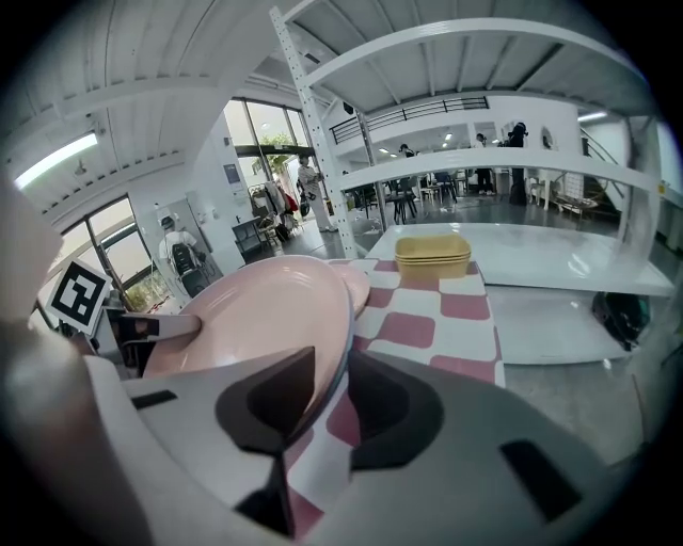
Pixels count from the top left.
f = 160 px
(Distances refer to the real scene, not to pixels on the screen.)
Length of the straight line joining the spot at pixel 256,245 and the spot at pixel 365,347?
3732 mm
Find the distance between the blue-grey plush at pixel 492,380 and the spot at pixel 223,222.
blue-grey plush not visible
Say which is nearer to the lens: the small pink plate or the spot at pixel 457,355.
the spot at pixel 457,355
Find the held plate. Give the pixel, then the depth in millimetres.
256,314, 182 mm
